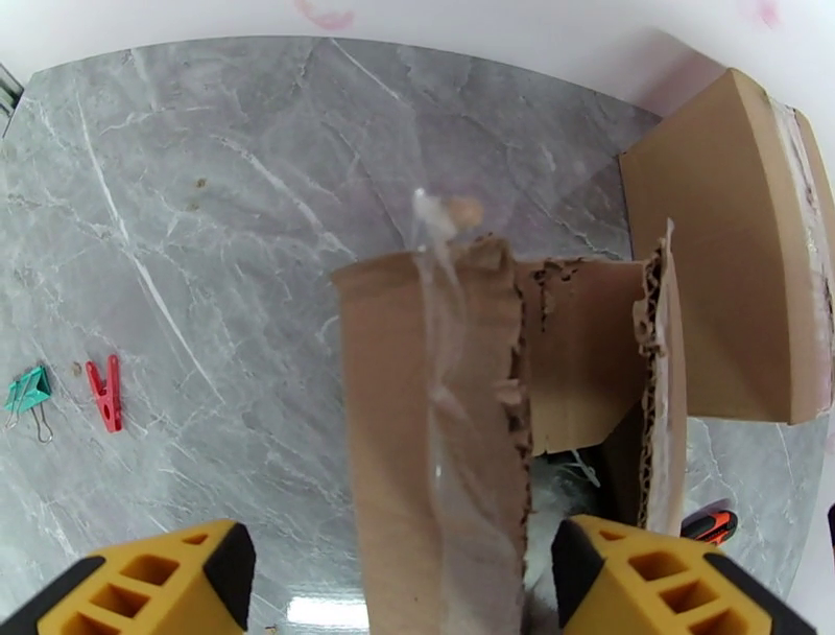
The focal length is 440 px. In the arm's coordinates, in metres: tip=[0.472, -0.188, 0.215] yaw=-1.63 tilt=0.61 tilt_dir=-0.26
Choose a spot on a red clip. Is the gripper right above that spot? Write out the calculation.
Red clip: at (105, 395)
Spot straight below the gripper: (366, 433)
Gap right in the image: about -0.195 m
Gap up in the image: about 0.016 m
Image right, in the arm's axes = (cos(yaw), sin(yaw)) = (cos(-1.63), sin(-1.63)) = (-0.059, -0.998)
Image up, in the arm's axes = (-sin(yaw), cos(yaw)) = (0.998, -0.059)
Move = gap right * image right + gap up * image up = -0.195 * (-0.059, -0.998) + 0.016 * (0.998, -0.059) = (0.027, 0.194) m
Target = tip + move = (0.472, -0.188) + (0.027, 0.194) = (0.499, 0.006) m
Distance to move = sqrt(0.027^2 + 0.194^2) = 0.196 m
Lined up (within 0.02 m)? 0.196 >= 0.02, so no
